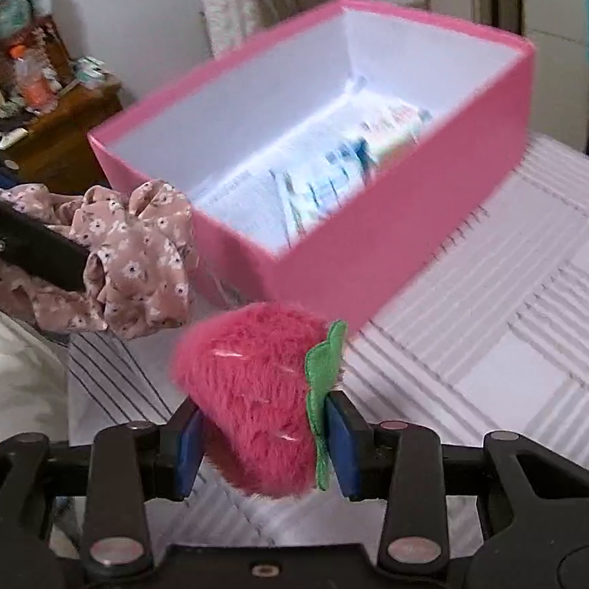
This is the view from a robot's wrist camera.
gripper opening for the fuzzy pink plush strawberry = 4.1 centimetres
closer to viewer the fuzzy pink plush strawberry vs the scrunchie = The fuzzy pink plush strawberry
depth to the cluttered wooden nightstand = 104.6 centimetres
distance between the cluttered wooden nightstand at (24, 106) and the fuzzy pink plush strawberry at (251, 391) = 117.6 centimetres
